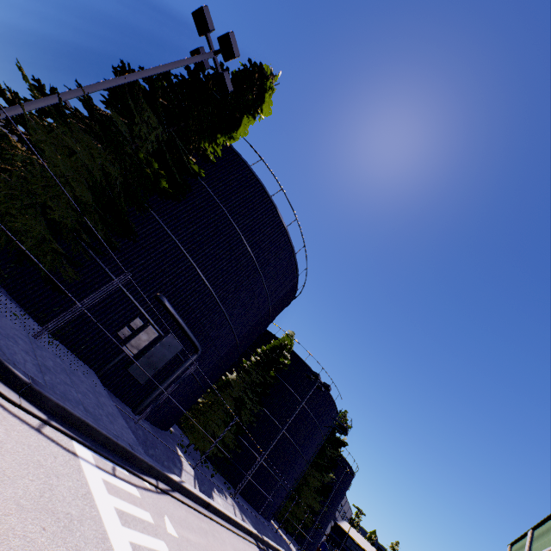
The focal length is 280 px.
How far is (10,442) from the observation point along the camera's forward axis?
3.90m

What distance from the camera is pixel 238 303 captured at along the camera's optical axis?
51.3 feet

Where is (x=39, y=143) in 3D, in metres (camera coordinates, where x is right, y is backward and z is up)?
(-6.17, -7.20, 3.45)

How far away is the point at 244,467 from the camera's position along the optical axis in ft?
78.1

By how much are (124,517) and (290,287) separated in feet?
50.6

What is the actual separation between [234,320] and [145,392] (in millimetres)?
5530

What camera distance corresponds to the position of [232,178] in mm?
15195

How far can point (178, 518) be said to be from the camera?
7125mm

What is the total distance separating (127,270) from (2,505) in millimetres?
9934

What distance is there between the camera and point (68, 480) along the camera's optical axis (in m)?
4.34

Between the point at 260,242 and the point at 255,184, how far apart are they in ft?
10.9

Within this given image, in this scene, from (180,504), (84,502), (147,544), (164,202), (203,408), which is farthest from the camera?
(203,408)

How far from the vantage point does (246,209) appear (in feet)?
50.3

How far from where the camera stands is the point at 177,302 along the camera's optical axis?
1308 centimetres

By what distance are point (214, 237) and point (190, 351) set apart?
5.99m

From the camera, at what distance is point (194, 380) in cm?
1512

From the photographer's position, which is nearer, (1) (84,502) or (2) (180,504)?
(1) (84,502)

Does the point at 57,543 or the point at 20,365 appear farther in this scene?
the point at 20,365

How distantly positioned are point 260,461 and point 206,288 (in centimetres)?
1391

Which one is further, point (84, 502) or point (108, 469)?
point (108, 469)

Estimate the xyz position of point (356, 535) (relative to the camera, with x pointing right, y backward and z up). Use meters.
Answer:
(20.49, -69.38, -65.58)

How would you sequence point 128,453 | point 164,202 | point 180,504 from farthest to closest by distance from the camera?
point 164,202, point 180,504, point 128,453

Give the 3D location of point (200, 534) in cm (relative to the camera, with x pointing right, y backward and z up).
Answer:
(-207, -759, -712)
